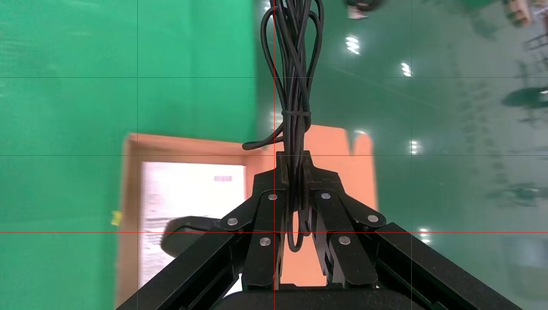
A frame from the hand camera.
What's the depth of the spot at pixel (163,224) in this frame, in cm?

The camera sees the spot at pixel (163,224) at a depth of 35.3 cm.

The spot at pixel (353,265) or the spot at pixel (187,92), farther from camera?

Between the spot at pixel (353,265) and the spot at pixel (187,92), the more distant from the lens is the spot at pixel (187,92).

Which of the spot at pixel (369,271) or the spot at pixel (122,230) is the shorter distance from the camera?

Of the two, the spot at pixel (369,271) and the spot at pixel (122,230), the one nearest the camera is the spot at pixel (369,271).

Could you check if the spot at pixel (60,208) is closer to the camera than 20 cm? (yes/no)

No

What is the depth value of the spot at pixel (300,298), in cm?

Measured from the camera, the spot at pixel (300,298) is 6.6 cm away.

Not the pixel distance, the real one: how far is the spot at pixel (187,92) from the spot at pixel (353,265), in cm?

Measured point to point, the spot at pixel (187,92) and the spot at pixel (353,265) are 37.6 cm apart.

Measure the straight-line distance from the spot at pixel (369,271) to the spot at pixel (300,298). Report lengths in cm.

The Euclidean distance from the spot at pixel (369,271) to the spot at pixel (300,298) measures 2.4 cm.

